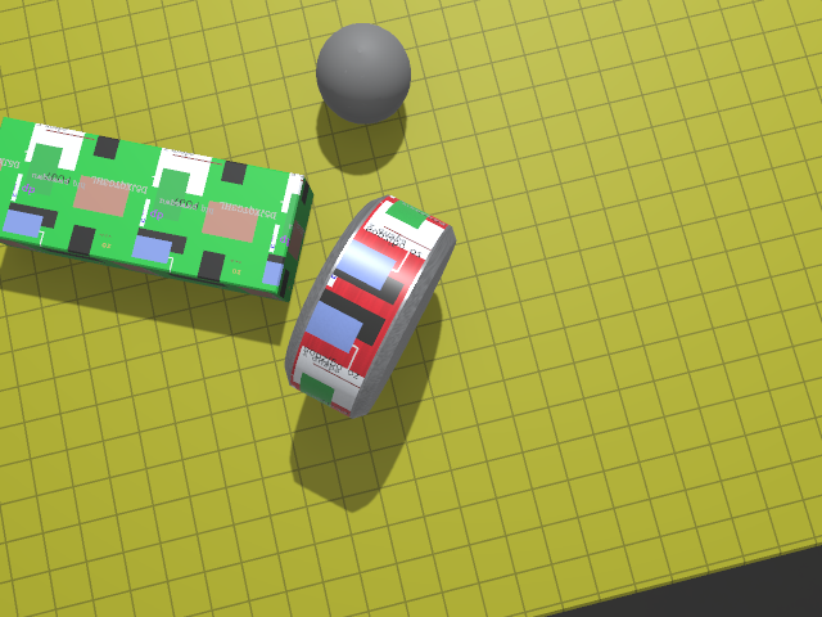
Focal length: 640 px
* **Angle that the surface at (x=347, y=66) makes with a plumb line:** 67°
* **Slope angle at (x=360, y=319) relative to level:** 14°
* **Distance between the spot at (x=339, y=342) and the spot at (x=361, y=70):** 12.4cm
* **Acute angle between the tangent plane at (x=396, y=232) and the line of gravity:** 55°
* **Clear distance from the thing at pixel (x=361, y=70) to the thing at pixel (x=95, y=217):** 3.4cm
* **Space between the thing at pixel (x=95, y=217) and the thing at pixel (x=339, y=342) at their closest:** 2.3cm
